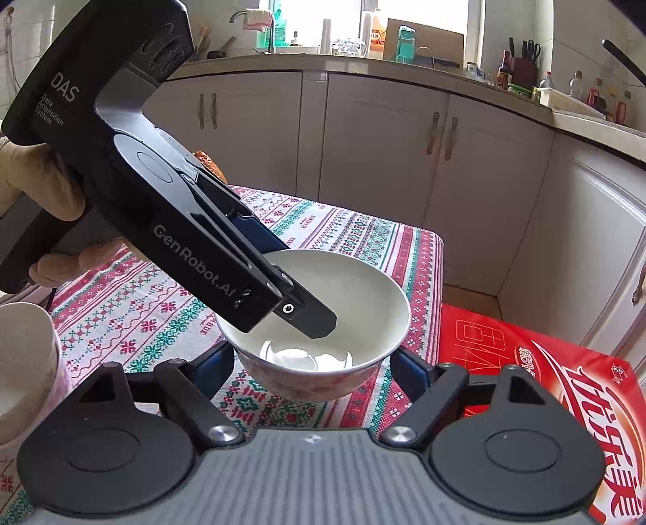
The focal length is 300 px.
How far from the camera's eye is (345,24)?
1089mm

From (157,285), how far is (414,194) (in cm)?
86.5

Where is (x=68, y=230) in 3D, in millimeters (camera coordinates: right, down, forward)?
(-108, -21, 100)

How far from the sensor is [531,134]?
26.46 inches

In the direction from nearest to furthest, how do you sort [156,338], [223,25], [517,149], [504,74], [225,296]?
[225,296] < [156,338] < [517,149] < [504,74] < [223,25]

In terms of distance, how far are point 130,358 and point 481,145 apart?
0.989 meters

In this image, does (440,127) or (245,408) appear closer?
(245,408)

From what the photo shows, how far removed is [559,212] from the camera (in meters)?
0.625

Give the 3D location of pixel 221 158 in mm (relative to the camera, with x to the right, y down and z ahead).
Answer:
(-356, -461, 1068)

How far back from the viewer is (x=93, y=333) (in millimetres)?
216

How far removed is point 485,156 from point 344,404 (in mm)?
907

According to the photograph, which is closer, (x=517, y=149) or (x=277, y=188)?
(x=517, y=149)

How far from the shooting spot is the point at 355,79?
0.776 metres

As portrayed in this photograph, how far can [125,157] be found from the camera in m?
0.072

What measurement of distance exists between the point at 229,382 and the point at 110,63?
199 millimetres

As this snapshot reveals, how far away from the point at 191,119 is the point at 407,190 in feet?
2.810

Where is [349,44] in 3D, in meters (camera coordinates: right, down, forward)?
(0.129, -0.820, 0.822)

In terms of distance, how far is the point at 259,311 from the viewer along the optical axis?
9.9cm

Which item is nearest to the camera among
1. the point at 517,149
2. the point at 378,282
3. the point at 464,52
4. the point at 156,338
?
the point at 378,282

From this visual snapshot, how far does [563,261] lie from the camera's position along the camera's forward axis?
1.898 feet

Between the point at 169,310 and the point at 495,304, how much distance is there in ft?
3.638

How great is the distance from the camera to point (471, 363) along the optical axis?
0.782 ft

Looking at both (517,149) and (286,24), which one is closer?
(517,149)
